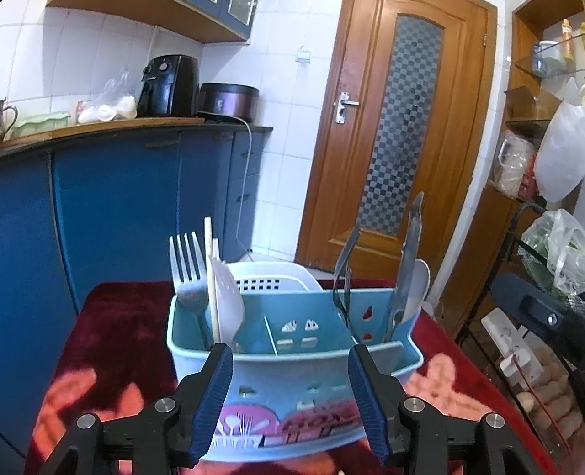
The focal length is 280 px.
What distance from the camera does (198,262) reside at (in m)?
0.18

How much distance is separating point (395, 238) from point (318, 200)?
485mm

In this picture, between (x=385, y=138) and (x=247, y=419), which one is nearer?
(x=247, y=419)

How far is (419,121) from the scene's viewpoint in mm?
1290

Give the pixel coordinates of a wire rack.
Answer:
(541, 275)

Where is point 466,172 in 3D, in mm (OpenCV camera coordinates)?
(934, -385, 1295)

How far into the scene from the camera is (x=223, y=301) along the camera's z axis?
17.2cm

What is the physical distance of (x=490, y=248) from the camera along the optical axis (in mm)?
1023

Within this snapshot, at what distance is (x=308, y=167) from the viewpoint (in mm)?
1539

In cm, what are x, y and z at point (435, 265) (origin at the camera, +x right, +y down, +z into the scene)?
(84.1, 14.3, 150.4)

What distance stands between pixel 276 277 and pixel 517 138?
1.30 meters

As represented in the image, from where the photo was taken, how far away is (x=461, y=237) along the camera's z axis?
1.36m

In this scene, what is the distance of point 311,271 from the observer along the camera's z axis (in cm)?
168.2

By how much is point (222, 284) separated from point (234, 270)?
16.7 cm

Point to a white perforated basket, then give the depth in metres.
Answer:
[267,280], 0.349 metres

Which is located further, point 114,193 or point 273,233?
point 273,233

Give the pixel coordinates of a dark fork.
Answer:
(340, 260)

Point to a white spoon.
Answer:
(226, 293)

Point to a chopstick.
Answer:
(208, 257)

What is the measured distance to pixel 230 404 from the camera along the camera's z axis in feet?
0.49

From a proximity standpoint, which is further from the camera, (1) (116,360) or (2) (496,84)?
(2) (496,84)

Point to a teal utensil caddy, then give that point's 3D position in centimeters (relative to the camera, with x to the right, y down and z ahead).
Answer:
[289, 376], at (-0.1, 7.8, 14.7)

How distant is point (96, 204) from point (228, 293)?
1.926 ft
